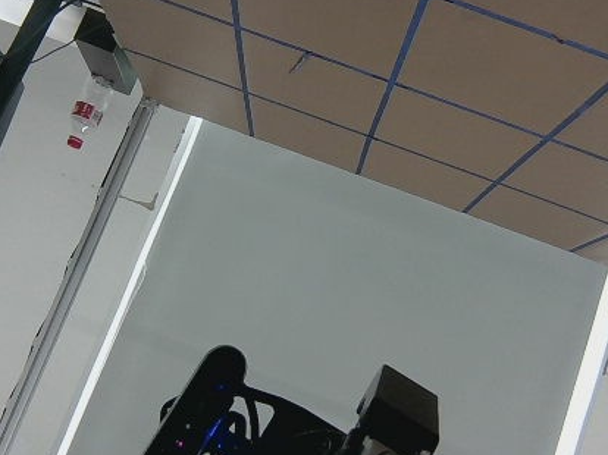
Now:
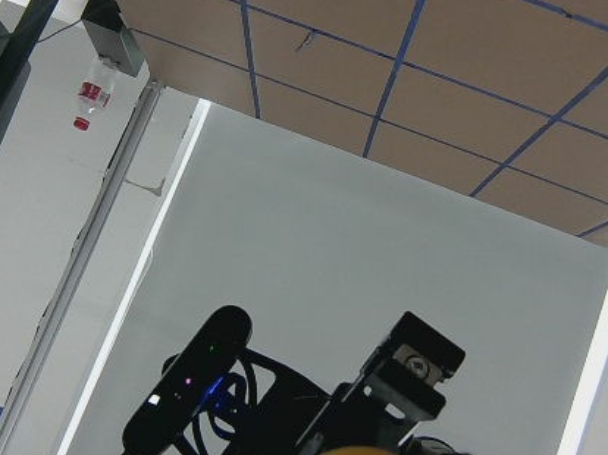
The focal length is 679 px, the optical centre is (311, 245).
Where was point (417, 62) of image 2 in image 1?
[410, 84]
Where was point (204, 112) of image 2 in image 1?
[197, 127]
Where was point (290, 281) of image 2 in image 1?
[283, 294]
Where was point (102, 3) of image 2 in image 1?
[95, 24]
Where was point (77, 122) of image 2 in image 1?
[70, 141]
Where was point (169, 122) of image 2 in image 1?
[162, 137]
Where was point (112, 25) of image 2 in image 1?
[105, 45]
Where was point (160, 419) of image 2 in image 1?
moved
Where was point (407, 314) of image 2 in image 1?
moved
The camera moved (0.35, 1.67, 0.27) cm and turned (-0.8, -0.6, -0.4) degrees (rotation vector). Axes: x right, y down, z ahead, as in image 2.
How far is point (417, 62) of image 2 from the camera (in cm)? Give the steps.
Same point in image 1: (410, 84)
Lens distortion: small
Corrected for the turn = (410, 84) rotated by (0.8, 0.6, 0.4) degrees = (419, 74)
Disparity in y = 74 - 62 = 12 px
Pixels from centre = 74 - 245 = -171 px
Depth = (focal length * move down - pixels from centre * move ahead) / disparity = (679 * 1.67 - (-171) * 0.27) / 12 = (1133.93 - (-46.17)) / 12 = 1180.1 / 12 = 98.3 cm
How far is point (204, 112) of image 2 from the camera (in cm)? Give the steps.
Same point in image 1: (197, 127)
Lens distortion: small
Corrected for the turn = (197, 127) rotated by (0.8, 0.6, 0.4) degrees = (205, 117)
Disparity in y = 117 - 112 = 5 px, too small to triangulate
Estimated depth ≈ 252.3 cm
